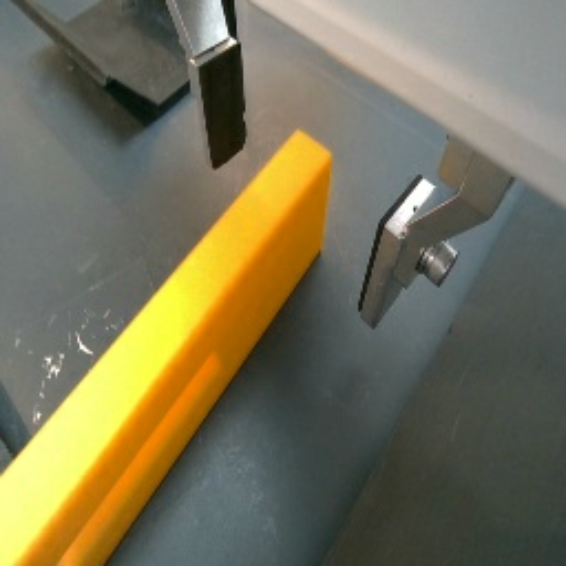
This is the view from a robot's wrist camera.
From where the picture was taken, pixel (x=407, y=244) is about 107 millimeters away.
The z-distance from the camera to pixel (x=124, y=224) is 200 millimeters.
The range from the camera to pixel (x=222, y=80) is 133 millimeters.
